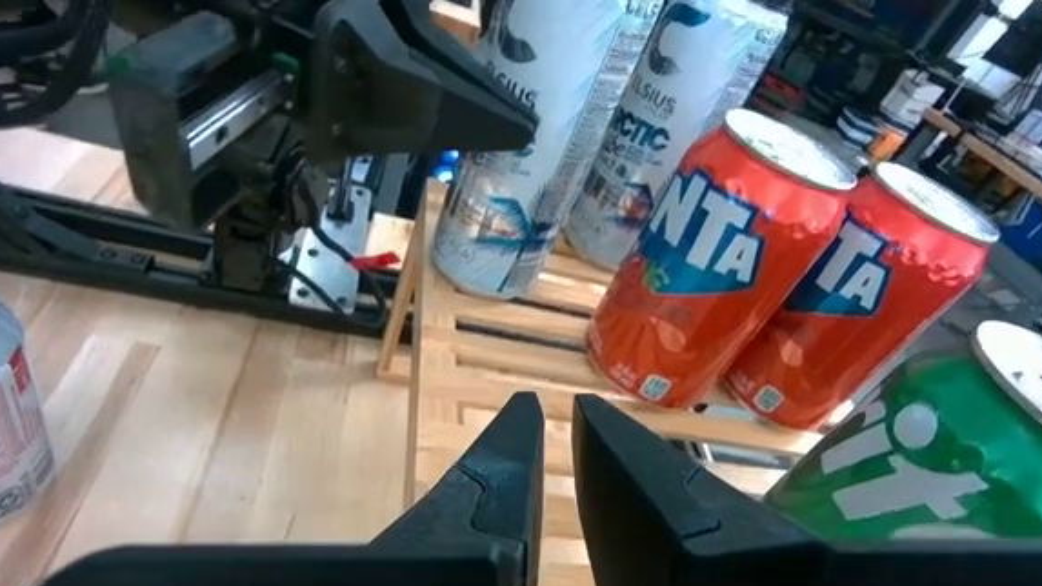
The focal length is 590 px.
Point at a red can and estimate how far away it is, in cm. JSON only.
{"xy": [744, 221], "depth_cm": 20.7}
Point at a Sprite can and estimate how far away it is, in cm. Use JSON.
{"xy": [962, 455], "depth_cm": 13.1}
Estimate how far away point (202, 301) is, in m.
0.441
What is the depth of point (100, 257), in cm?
41.7
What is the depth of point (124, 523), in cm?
31.7
